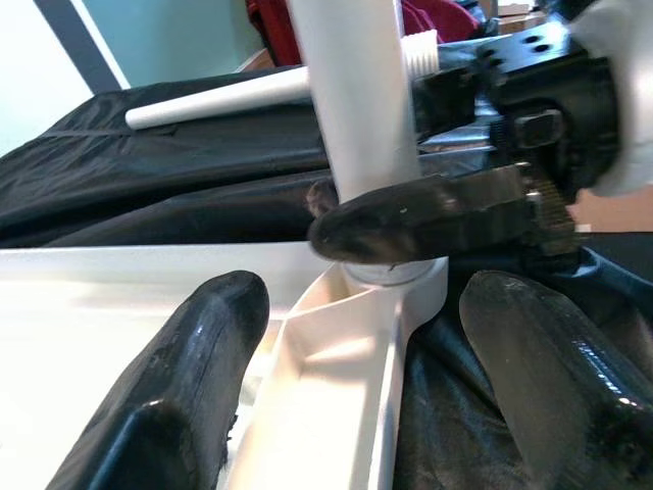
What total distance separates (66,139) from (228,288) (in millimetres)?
592

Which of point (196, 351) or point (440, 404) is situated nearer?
point (196, 351)

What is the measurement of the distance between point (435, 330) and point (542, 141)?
0.341ft

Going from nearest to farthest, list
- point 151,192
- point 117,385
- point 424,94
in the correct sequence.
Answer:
point 117,385, point 424,94, point 151,192

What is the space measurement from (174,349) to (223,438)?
23 millimetres

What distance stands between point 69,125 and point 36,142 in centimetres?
5.1

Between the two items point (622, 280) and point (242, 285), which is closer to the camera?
point (242, 285)

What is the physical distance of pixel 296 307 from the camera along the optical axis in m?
0.192

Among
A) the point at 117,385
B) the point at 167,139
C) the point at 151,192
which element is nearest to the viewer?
the point at 117,385

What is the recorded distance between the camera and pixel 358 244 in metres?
0.134

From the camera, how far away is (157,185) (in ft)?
1.125

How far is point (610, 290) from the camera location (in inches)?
7.03

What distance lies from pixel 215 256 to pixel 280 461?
4.55 inches

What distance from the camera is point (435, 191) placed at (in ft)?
0.399

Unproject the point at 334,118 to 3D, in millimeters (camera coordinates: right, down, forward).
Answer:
(2, -44, 145)

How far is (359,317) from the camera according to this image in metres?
0.188

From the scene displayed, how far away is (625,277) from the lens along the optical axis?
0.180m

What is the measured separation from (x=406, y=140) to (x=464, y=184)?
37 mm

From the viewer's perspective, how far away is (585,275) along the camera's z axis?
18.4cm

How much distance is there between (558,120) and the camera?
12.3 cm

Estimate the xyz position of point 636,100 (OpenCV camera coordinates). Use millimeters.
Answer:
(86, -40, 115)

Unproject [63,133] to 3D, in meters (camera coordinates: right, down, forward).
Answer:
(-0.373, -0.154, 0.577)

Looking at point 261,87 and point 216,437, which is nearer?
point 216,437
